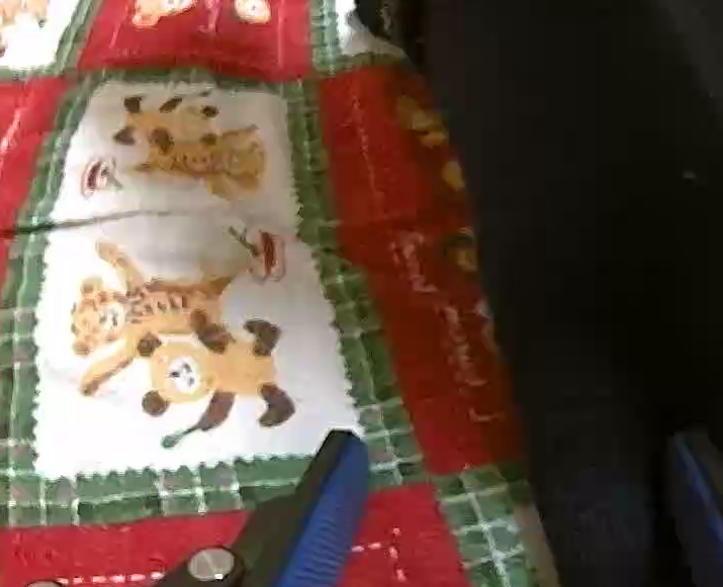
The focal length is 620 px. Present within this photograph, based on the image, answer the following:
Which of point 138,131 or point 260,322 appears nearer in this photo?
point 260,322

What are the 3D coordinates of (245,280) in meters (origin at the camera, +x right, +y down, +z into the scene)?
(-0.029, -0.003, 0.151)

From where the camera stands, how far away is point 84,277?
0.478 feet

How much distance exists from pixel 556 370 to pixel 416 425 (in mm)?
33

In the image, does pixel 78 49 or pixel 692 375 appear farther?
pixel 78 49

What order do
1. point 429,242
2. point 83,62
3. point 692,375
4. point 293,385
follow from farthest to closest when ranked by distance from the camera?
point 83,62 > point 429,242 > point 293,385 > point 692,375

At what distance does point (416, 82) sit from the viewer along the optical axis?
216mm

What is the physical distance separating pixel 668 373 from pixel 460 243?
2.86 inches

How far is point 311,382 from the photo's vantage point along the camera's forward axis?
0.14 m

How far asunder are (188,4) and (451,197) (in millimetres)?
149

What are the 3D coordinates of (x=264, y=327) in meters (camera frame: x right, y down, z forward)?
(-0.023, 0.008, 0.143)

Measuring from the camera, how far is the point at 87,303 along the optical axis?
0.463 ft

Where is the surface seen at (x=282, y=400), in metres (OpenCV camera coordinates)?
(-0.017, 0.023, 0.131)

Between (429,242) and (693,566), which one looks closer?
(693,566)

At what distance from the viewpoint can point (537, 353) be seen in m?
0.12

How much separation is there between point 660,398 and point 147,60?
200 mm

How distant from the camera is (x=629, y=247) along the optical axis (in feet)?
0.38

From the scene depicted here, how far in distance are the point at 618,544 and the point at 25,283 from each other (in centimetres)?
14.7

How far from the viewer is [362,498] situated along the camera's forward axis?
0.11 meters

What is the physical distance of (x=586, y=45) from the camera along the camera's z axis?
13.5 centimetres

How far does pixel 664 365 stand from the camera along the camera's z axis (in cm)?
10.8

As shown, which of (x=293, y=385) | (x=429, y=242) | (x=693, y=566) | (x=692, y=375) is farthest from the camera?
(x=429, y=242)
